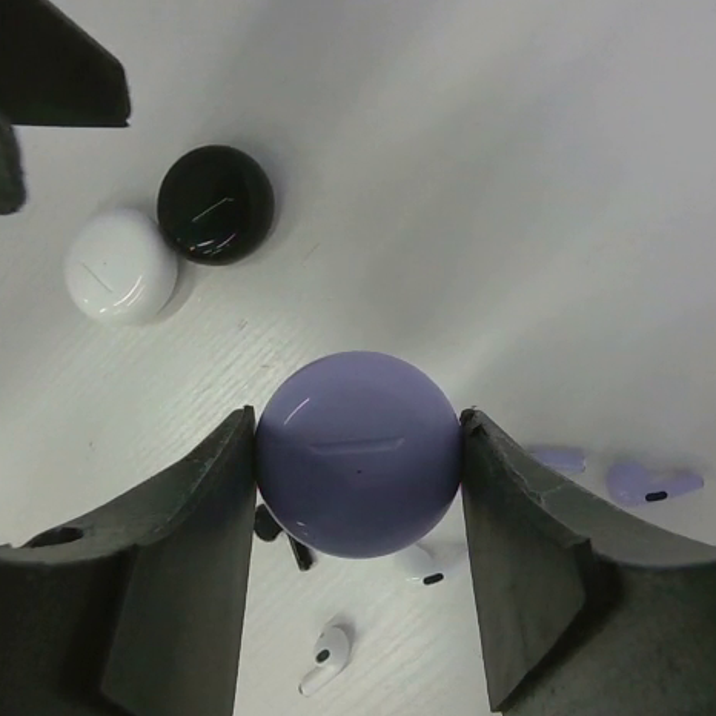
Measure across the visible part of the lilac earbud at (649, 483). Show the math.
Real size ≈ 3.3 cm
Edges: (607, 483), (702, 483)
Apparent size = 702 - 607 = 95 px
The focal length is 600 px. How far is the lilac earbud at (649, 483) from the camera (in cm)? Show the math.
Distance from the camera = focal length * real size / apparent size = 600 * 3.3 / 95 = 20.8 cm
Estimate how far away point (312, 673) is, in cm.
24.4
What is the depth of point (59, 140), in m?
0.274
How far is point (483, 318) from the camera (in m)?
0.233
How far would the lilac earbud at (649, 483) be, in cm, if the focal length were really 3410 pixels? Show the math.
Distance from the camera = focal length * real size / apparent size = 3410 * 3.3 / 95 = 118.5 cm
